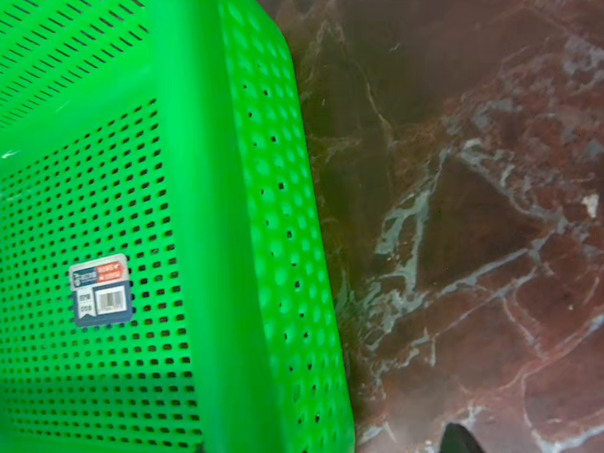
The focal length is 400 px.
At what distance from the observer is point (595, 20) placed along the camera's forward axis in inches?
4.55

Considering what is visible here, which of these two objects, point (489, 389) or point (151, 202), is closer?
point (489, 389)

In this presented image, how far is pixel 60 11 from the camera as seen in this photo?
173 mm

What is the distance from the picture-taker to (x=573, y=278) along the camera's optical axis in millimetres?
122

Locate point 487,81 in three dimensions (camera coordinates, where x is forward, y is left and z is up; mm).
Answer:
(133, -64, 47)

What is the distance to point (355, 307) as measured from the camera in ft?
0.536

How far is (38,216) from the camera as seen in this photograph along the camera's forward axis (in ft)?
0.842

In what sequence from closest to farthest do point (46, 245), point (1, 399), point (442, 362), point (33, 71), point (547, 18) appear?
1. point (547, 18)
2. point (442, 362)
3. point (33, 71)
4. point (46, 245)
5. point (1, 399)

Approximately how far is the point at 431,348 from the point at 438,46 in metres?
0.103

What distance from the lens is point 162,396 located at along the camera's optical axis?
0.659 feet

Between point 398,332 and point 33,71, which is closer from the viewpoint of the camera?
point 398,332

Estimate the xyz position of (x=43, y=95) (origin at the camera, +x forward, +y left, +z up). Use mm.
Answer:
(218, 132, 64)

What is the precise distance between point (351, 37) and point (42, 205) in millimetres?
205

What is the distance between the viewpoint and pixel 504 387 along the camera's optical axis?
0.439 ft

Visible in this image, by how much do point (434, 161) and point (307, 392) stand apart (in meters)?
0.085

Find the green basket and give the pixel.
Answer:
(258, 159)

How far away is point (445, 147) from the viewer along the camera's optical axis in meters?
0.142

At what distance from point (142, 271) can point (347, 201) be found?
0.114 metres
